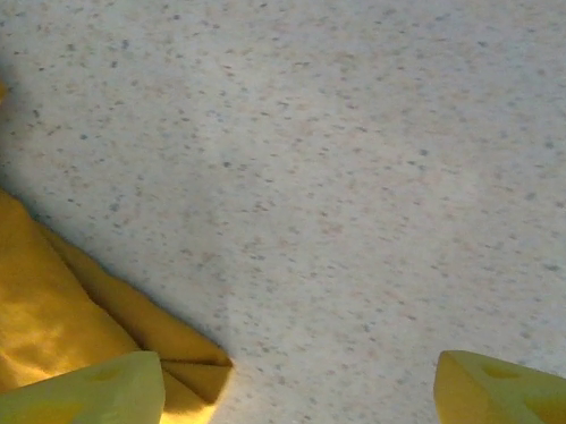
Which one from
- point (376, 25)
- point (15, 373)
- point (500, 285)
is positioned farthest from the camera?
point (500, 285)

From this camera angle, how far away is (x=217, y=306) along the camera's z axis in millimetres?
244

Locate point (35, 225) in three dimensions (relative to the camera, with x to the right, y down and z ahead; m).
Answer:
(-0.121, 0.006, 0.219)

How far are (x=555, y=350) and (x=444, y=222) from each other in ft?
0.364

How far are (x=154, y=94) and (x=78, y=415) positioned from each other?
0.189 m

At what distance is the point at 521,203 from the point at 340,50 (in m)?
0.138

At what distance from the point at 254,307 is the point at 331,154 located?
9.4 cm

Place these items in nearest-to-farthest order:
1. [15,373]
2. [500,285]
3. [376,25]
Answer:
[15,373]
[376,25]
[500,285]

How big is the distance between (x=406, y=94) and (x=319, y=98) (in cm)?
4.9

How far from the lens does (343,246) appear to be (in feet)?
0.816

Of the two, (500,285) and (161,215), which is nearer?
(161,215)

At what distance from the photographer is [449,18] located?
243 mm

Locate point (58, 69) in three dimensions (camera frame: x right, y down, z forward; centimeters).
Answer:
(-11.3, -7.2, 22.4)

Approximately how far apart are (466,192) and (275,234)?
113 mm

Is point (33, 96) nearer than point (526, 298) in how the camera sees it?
Yes

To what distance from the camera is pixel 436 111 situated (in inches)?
9.72

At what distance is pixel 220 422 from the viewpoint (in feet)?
0.822

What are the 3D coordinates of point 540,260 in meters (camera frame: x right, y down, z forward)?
(0.155, 0.029, 0.262)

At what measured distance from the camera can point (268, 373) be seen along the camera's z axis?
0.251m

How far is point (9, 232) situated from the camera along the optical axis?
0.208 meters

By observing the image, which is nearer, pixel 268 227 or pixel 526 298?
pixel 268 227

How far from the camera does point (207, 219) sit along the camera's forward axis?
9.42 inches

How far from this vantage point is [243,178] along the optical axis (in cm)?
23.9
